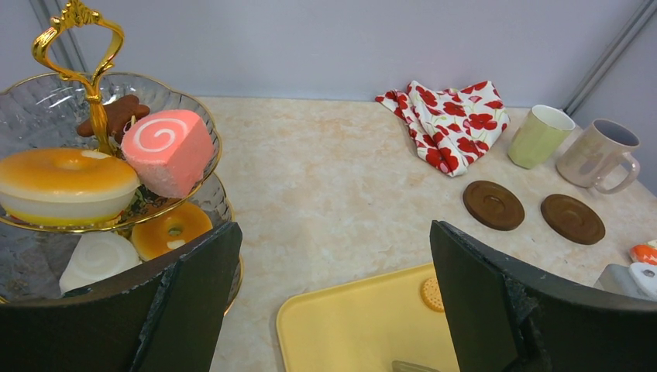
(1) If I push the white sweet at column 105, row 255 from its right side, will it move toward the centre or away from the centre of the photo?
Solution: Away from the centre
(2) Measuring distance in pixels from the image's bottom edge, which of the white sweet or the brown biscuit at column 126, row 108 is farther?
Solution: The brown biscuit
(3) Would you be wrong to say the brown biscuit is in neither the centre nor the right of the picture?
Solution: No
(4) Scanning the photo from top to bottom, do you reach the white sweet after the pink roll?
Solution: Yes
